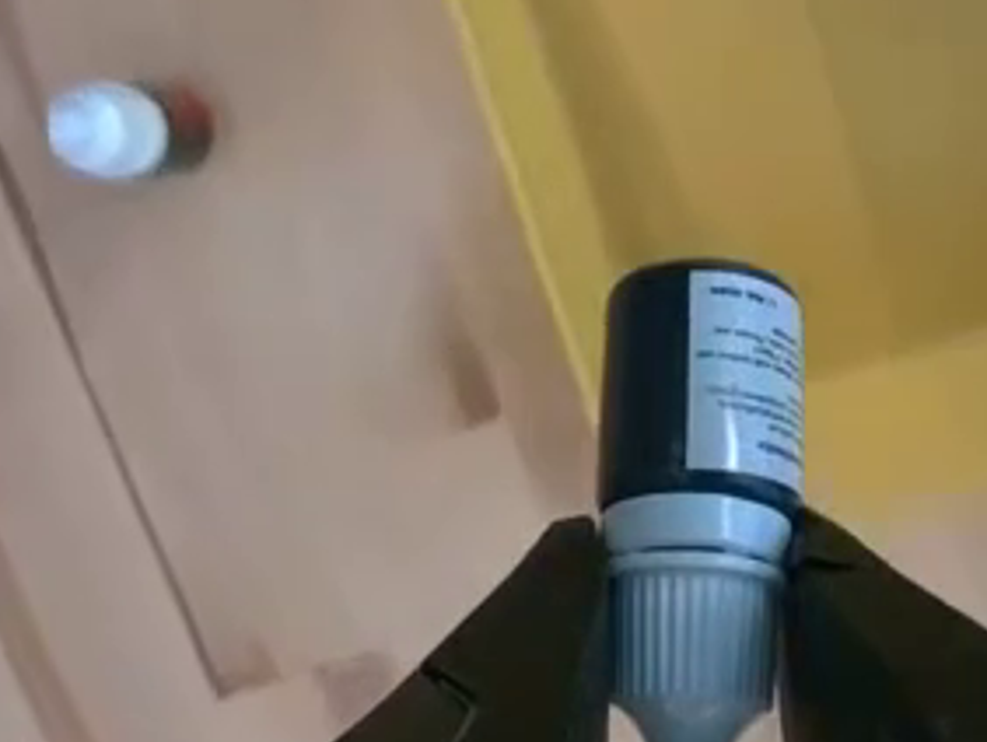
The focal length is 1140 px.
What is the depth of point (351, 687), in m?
0.267
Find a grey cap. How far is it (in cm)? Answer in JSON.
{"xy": [691, 600], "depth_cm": 9.5}
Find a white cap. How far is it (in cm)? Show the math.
Location: (106, 120)
Edges: (47, 131), (169, 131)
Size in pixels = 169 - 47 = 122 px
Actual size ≈ 2.1 cm
Distance = focal length · actual size / size in pixels = 1140 · 2.1 / 122 = 19.6 cm
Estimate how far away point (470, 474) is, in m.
0.256
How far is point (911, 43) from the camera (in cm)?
23.6
